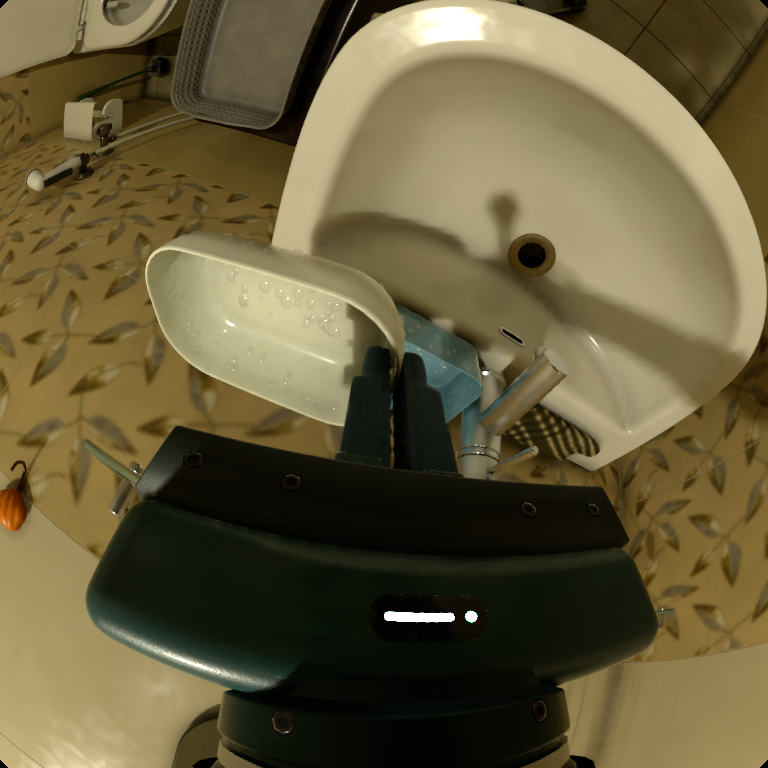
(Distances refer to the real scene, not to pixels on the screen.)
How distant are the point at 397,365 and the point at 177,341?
13.2 cm

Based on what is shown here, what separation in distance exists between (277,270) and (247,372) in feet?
0.288

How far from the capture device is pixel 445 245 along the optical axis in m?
0.409

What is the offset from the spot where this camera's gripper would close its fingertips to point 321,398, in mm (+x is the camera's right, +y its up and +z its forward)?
(-38, -16, 24)

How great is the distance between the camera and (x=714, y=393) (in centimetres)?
27.5

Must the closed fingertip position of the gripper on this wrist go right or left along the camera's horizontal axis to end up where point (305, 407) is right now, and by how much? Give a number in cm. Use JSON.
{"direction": "left", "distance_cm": 4.6}

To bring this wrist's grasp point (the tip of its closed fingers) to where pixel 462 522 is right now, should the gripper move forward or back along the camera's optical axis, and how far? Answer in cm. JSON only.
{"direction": "back", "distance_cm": 9.5}

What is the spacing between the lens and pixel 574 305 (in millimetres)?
430

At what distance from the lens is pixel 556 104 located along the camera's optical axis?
0.581 ft

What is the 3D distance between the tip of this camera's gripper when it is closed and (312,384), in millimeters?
52

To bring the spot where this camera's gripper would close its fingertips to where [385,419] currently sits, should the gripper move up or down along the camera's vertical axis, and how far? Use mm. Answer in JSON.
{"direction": "down", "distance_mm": 19}

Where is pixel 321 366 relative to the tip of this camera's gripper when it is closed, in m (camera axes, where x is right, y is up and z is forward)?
(-0.039, 0.002, 0.029)

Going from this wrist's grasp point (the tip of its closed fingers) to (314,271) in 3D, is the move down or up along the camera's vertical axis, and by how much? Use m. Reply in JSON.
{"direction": "up", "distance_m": 0.033}

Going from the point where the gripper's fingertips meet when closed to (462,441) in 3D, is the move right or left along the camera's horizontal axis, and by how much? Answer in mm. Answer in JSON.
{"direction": "right", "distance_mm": 78}

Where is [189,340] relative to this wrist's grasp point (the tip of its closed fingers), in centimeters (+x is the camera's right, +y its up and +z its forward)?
(-11.9, 1.8, 1.5)

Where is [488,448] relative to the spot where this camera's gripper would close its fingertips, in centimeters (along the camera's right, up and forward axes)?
(10.1, -7.2, 15.4)

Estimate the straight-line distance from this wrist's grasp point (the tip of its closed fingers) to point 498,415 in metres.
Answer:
0.189

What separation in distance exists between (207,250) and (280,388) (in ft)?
0.292

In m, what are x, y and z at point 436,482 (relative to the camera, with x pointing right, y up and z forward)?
(0.011, -0.021, 0.066)

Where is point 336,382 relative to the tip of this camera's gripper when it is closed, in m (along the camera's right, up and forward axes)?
(-0.030, -0.007, 0.028)
